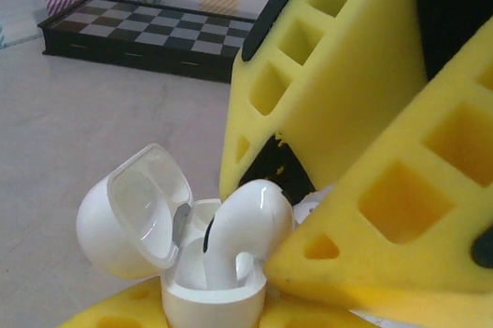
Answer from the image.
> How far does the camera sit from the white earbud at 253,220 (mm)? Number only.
67
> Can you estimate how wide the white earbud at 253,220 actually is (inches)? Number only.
0.5
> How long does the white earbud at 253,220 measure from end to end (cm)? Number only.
2.2
